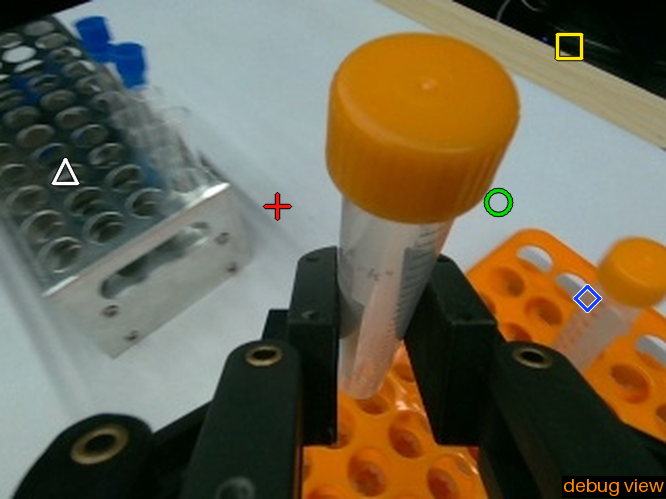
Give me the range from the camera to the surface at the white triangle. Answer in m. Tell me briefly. About 0.244 meters from the camera.
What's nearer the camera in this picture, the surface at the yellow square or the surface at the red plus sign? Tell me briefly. The surface at the red plus sign is nearer.
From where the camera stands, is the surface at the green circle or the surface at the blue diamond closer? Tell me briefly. The surface at the blue diamond is in front.
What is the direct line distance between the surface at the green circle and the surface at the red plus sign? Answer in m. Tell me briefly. About 0.156 meters.
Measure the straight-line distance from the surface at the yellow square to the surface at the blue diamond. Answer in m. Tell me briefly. 1.789 meters
